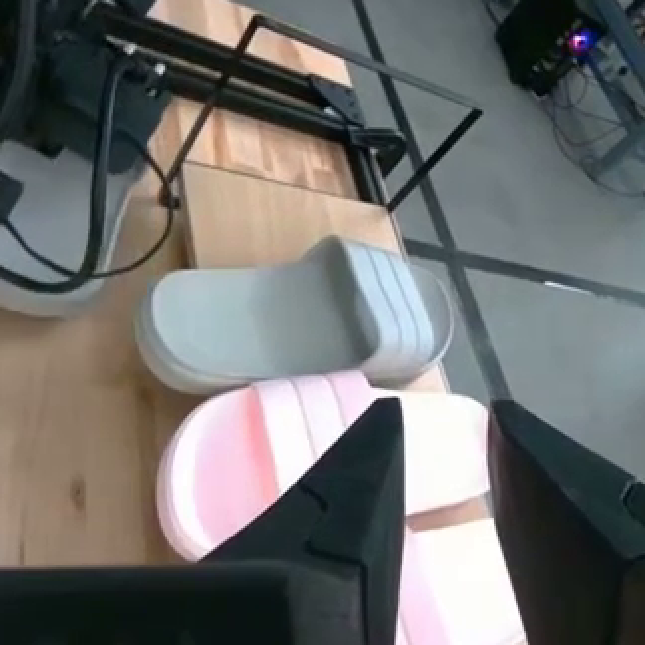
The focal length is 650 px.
In the plane perpendicular to the gripper's axis, the tool must move to align with the pink slide seen at [253, 436] by 9 centimeters to the left and 13 centimeters down.
The remaining forward travel before the fingers are even with the pink slide seen at [253, 436] is 21 centimeters.
